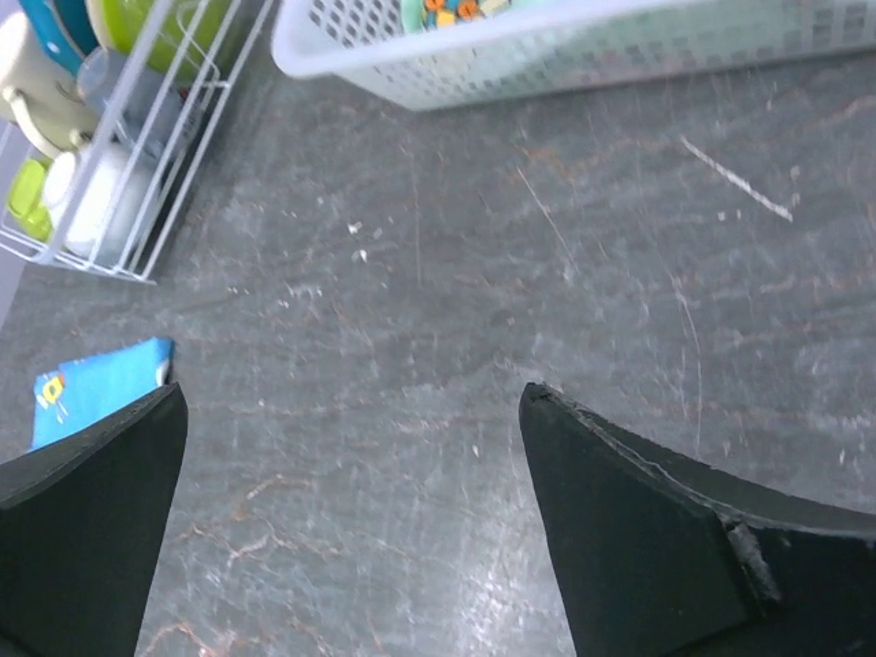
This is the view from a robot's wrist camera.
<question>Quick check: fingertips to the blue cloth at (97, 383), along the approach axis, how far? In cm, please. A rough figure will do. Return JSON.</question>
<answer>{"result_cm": 21}</answer>
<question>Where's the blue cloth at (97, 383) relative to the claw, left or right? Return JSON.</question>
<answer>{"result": "left"}</answer>
